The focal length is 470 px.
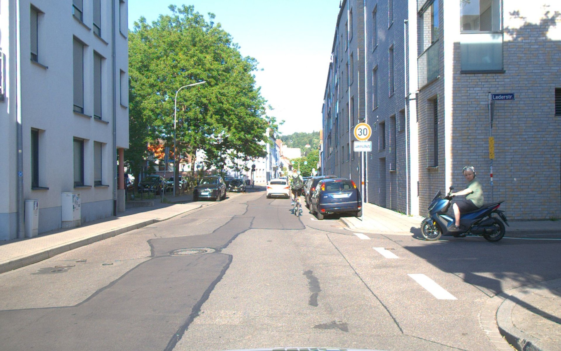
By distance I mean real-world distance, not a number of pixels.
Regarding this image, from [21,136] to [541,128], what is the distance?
14538 millimetres

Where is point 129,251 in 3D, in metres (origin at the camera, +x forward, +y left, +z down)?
(9.30, 3.07, 1.49)

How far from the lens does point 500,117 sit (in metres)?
14.3

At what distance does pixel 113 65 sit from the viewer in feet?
62.1

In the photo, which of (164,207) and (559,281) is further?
(164,207)

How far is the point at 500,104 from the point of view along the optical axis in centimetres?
1426

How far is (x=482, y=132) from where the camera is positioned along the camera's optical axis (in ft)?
46.9

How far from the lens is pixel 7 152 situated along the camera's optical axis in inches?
448

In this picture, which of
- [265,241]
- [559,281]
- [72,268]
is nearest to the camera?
[559,281]

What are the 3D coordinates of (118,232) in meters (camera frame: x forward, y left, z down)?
(14.10, 4.97, 1.69)

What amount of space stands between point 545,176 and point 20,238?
568 inches

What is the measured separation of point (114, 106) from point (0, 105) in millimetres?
7518

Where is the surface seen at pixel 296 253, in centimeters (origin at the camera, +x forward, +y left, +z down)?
(913, -22, 149)

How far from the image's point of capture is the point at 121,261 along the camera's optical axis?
8.36 metres

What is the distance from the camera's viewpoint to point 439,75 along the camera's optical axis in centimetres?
1482

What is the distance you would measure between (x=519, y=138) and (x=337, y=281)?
10234 millimetres

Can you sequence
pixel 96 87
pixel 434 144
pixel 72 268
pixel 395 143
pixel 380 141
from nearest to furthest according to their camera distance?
pixel 72 268
pixel 434 144
pixel 96 87
pixel 395 143
pixel 380 141

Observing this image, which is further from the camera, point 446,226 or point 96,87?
point 96,87

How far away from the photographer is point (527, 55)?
46.8ft

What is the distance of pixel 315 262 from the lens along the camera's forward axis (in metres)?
8.11

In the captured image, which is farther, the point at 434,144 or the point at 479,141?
the point at 434,144

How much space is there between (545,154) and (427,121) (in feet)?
12.3

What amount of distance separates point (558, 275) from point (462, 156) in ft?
23.5
